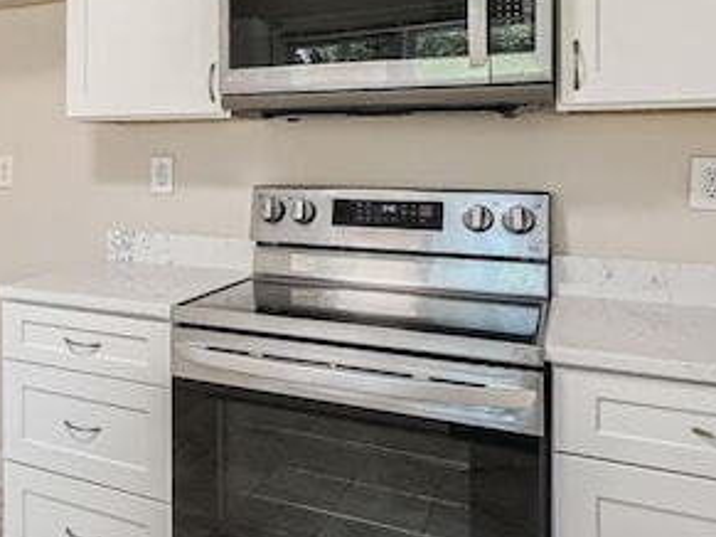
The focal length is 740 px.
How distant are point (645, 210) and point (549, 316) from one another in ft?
1.36

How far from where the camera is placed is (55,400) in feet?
6.18

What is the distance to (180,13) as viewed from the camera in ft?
6.11

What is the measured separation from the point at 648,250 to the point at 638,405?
23.0 inches

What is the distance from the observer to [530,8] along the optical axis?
1.54 meters

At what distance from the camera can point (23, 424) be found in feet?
6.35

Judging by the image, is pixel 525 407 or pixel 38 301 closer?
pixel 525 407

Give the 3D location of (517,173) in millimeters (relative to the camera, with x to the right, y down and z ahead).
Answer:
(402, -255, 1974)

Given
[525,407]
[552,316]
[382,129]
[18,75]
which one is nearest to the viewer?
[525,407]

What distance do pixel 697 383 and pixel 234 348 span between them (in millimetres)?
864

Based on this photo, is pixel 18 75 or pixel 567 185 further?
pixel 18 75

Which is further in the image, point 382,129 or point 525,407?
point 382,129

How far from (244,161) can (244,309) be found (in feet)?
2.14

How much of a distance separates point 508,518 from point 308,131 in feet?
3.78

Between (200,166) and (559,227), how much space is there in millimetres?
1061

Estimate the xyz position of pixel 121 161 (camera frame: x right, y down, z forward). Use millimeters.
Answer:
(-794, -358, 2355)

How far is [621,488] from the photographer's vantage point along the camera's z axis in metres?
1.47

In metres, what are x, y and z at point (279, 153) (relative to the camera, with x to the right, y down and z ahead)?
(-0.24, -0.35, 2.17)

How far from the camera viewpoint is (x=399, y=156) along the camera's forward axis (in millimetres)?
2059

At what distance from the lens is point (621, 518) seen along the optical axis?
1482 mm

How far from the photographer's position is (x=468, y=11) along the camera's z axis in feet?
5.12

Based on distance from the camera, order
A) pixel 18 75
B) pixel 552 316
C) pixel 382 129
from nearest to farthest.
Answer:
1. pixel 552 316
2. pixel 382 129
3. pixel 18 75

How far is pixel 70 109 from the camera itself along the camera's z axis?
79.1 inches
